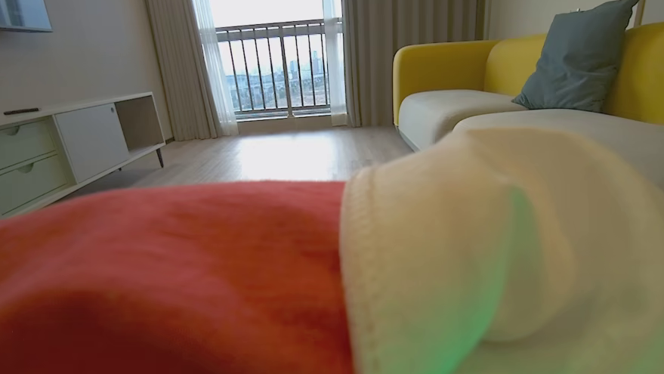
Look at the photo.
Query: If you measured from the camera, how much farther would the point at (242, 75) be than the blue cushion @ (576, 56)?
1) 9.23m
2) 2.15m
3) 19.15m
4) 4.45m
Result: 2
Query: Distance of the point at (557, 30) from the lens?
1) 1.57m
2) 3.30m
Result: 1
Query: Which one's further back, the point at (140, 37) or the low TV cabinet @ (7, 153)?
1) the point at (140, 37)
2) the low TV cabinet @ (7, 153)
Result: 1
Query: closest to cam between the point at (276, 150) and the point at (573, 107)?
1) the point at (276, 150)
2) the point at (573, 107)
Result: 2
